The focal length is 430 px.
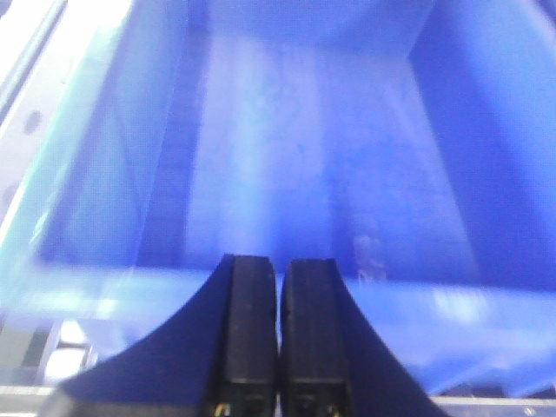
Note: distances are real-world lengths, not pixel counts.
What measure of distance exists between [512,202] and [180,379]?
37.6cm

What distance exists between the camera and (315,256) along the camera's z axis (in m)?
0.39

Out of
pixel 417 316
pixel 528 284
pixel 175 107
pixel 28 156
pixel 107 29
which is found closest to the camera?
pixel 417 316

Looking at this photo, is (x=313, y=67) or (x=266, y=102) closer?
(x=266, y=102)

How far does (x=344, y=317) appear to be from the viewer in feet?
0.31

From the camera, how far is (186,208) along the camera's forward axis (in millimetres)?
398

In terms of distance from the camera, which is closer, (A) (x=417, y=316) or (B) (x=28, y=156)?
(A) (x=417, y=316)

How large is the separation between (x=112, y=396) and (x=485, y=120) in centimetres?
43.5

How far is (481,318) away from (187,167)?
0.31 meters

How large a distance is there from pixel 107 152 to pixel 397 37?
458 millimetres

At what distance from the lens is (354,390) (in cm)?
7.1

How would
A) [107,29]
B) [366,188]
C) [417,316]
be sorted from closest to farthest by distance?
[417,316] < [107,29] < [366,188]

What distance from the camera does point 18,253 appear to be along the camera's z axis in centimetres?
17.1

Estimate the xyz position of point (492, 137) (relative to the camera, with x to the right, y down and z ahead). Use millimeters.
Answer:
(209, -49, 405)

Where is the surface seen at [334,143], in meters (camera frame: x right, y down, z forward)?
(0.074, -0.052, 0.484)

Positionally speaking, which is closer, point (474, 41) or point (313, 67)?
point (474, 41)

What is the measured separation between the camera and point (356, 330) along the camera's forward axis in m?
0.09

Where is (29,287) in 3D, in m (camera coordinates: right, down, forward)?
(-0.090, 0.037, 0.165)

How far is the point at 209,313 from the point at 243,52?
0.52 m

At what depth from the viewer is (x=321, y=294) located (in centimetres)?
10.1

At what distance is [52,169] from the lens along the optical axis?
19.9cm

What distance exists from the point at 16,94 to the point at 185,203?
0.814 feet

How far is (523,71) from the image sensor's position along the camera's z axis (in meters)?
0.37
